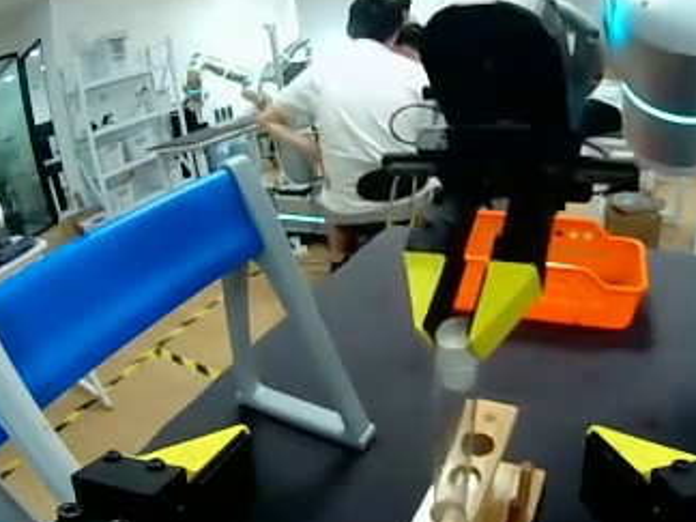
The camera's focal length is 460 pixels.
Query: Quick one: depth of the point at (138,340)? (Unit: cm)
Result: 215.7
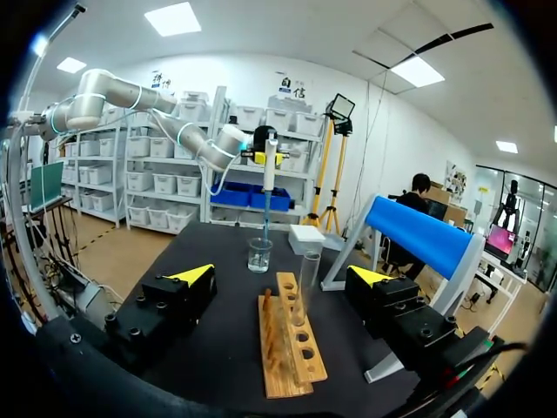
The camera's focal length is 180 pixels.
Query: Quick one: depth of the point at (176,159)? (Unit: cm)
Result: 173.7
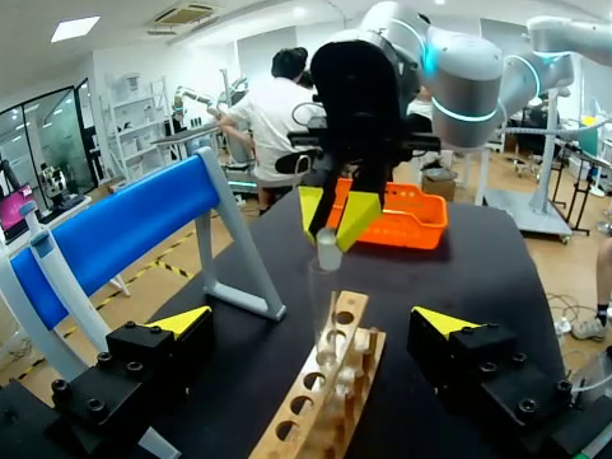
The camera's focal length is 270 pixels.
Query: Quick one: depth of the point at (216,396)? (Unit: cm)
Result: 30.0
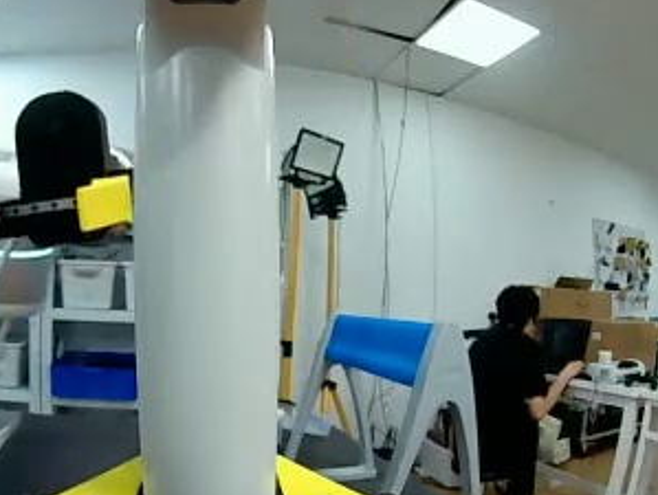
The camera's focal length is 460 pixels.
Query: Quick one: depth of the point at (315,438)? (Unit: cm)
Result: 88.1
